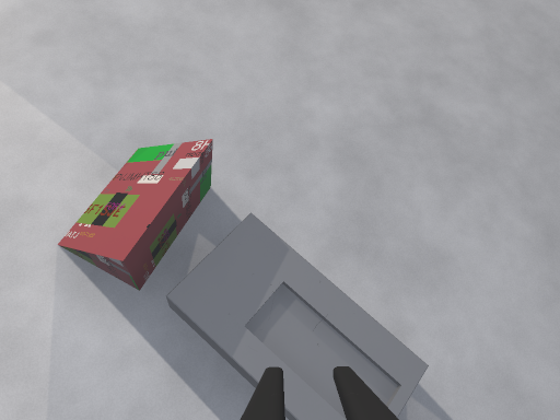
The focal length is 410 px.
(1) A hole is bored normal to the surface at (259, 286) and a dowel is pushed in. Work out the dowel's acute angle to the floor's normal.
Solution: 0°
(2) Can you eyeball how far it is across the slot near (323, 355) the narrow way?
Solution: 3.1 centimeters
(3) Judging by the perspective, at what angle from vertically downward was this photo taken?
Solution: 27°
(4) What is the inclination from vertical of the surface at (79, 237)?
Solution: 44°
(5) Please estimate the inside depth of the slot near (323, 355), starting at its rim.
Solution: 0.5 centimeters
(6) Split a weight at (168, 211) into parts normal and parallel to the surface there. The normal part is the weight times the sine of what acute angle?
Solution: 0°
